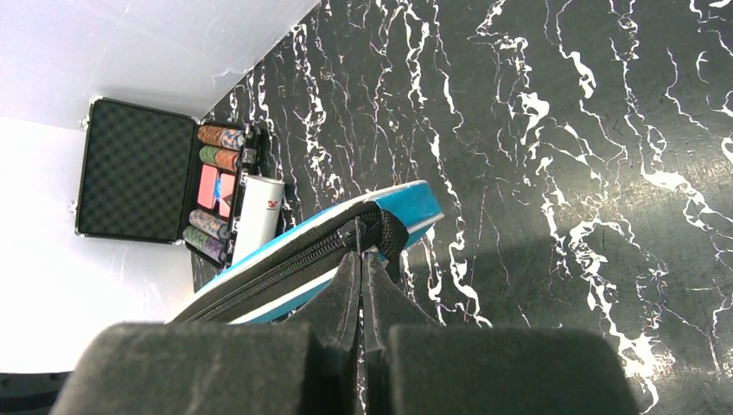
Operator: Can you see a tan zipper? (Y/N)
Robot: N
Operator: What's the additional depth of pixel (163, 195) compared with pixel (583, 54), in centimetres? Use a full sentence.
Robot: The depth gap between pixel (583, 54) and the farther pixel (163, 195) is 48.0 cm.
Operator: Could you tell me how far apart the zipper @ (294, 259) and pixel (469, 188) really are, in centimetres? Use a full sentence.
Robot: The Euclidean distance from the zipper @ (294, 259) to pixel (469, 188) measures 31.5 cm.
